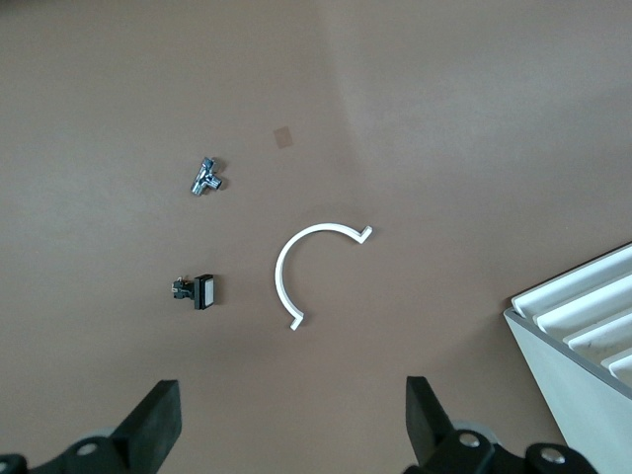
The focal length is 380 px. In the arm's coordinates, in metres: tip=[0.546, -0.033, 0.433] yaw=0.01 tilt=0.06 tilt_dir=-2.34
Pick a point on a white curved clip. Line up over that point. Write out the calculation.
White curved clip: pixel (337, 227)
Going straight down, the gripper lands at: (325, 244)
Error right in the picture ≈ 0.019 m
Error up in the picture ≈ 0.026 m
Picture right, in the arm's axes = (cos(yaw), sin(yaw)) = (cos(0.01), sin(0.01)) = (1.000, 0.010)
Picture up, in the arm's axes = (-sin(yaw), cos(yaw)) = (-0.010, 1.000)
Move = error right × picture right + error up × picture up = 0.019 × (1.000, 0.010) + 0.026 × (-0.010, 1.000) = (0.019, 0.026) m
Target = tip + move = (0.546, -0.033) + (0.019, 0.026) = (0.565, -0.007) m
Distance to move = √(0.019² + 0.026²) = 0.032 m
Lined up to begin with (within 0.02 m)? 0.032 ≥ 0.02, so no
